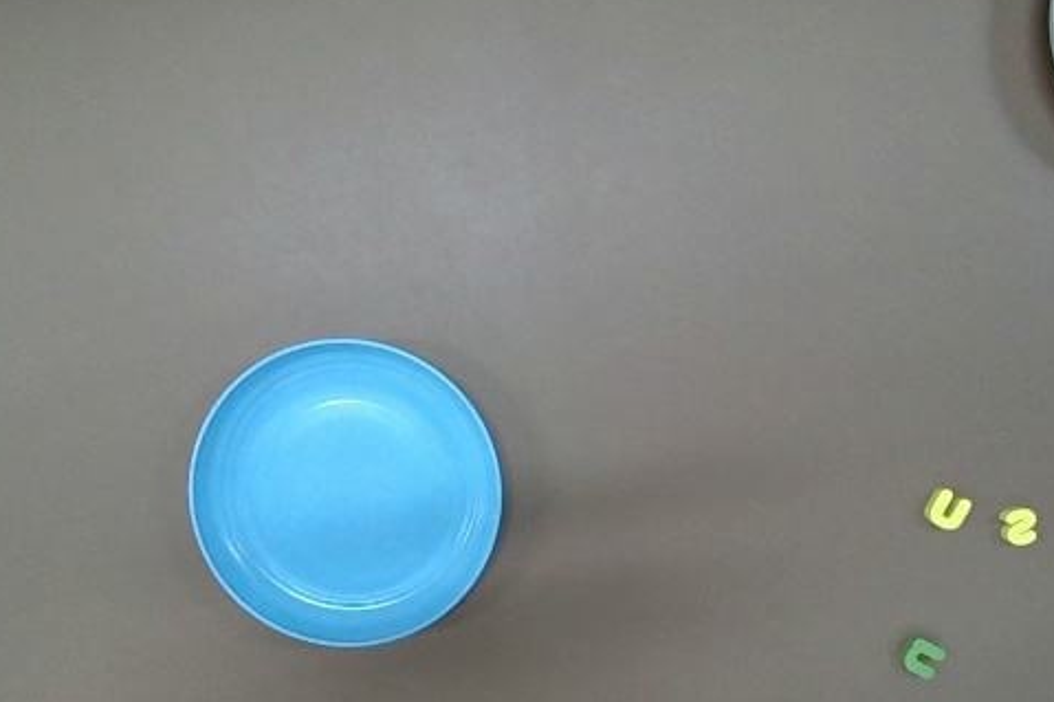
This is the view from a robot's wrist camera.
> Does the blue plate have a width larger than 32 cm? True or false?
False.
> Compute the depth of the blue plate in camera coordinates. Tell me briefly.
Depth: 55.4 cm.
